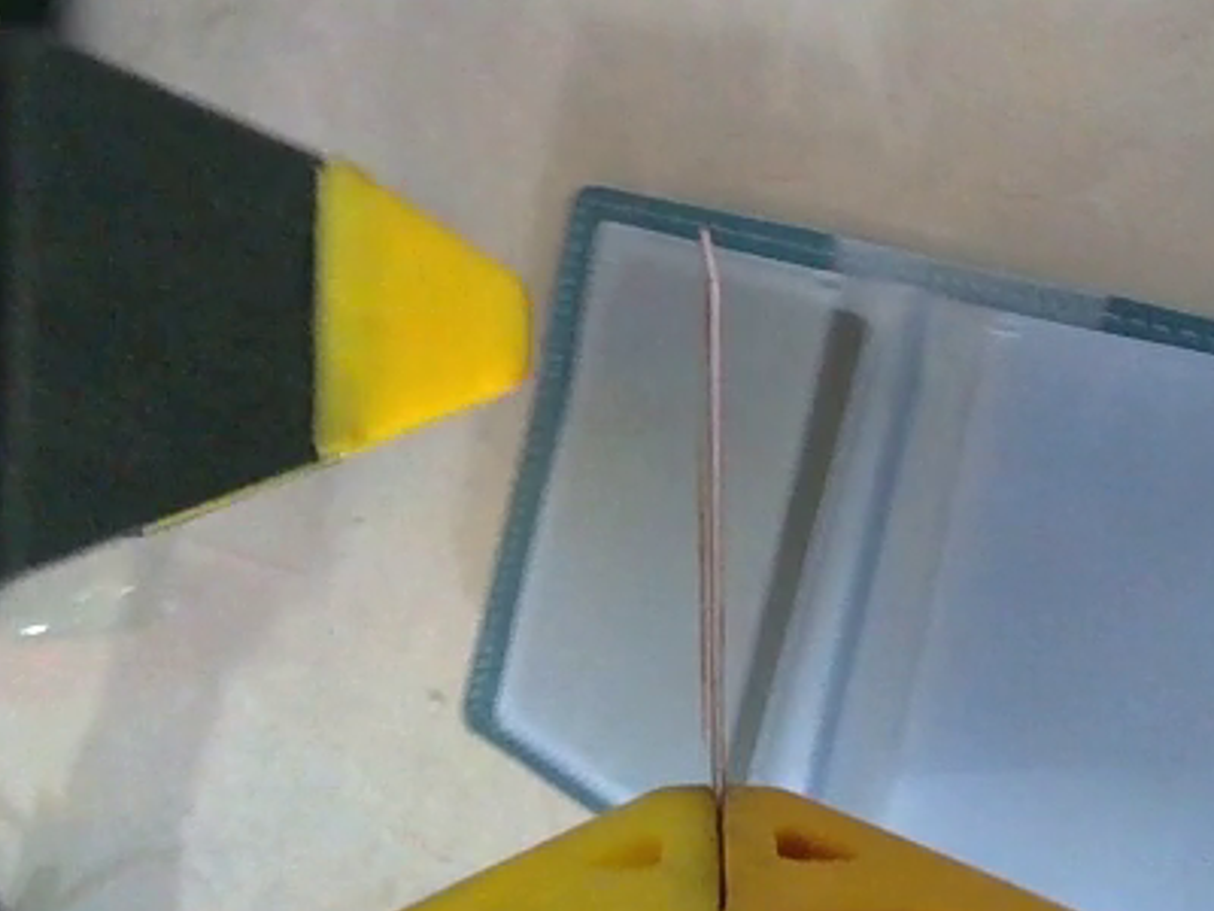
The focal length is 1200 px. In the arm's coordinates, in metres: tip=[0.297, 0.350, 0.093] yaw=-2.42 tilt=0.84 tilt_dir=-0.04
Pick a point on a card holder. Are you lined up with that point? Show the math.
Card holder: at (1197, 624)
Spot straight below the gripper: (1077, 724)
Error right in the picture ≈ 0.015 m
Error up in the picture ≈ 0.014 m
Picture right, in the arm's axes = (cos(yaw), sin(yaw)) = (cos(-2.42), sin(-2.42)) = (-0.751, -0.661)
Picture up, in the arm's axes = (-sin(yaw), cos(yaw)) = (0.661, -0.751)
Move = error right × picture right + error up × picture up = 0.015 × (-0.751, -0.661) + 0.014 × (0.661, -0.751) = (-0.002, -0.020) m
Target = tip + move = (0.297, 0.350) + (-0.002, -0.020) = (0.295, 0.330) m
Length of the move = √((-0.002)² + (-0.020)²) = 0.02010 m
Lined up (within 0.02 m)? 0.02010 ≥ 0.02, so no
